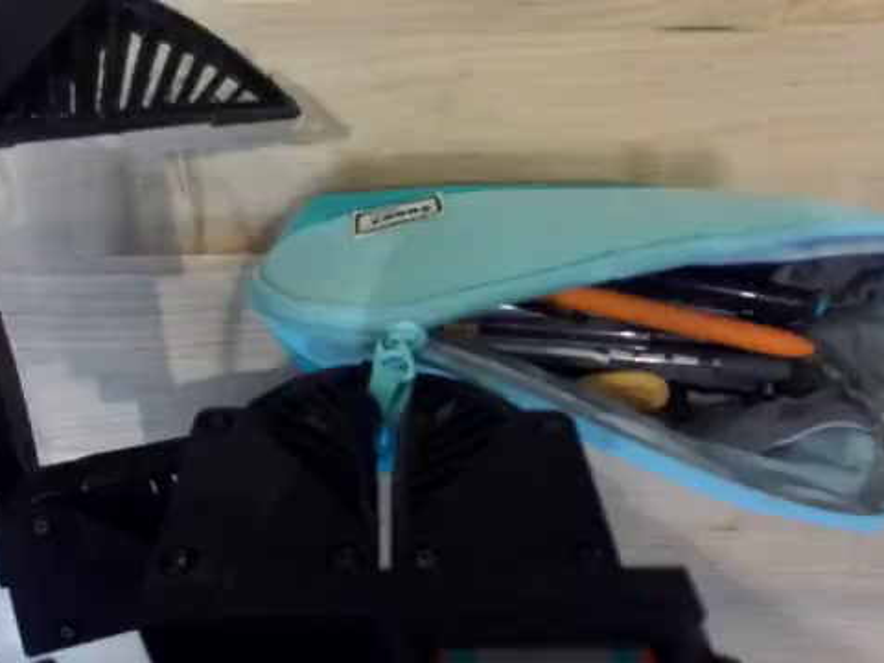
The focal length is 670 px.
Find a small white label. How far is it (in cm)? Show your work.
Position in the image: (393, 220)
Endpoints: (356, 224), (443, 205)
Apparent size = sqrt((443 - 356)**2 + (224 - 205)**2) = 89 px
Real size ~ 2.9 cm
Distance = focal length * real size / apparent size = 670 * 2.9 / 89 = 21.8 cm
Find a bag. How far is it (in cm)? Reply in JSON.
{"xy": [555, 249], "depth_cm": 20.1}
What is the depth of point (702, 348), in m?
0.254
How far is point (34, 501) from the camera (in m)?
0.173
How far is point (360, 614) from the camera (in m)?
0.110
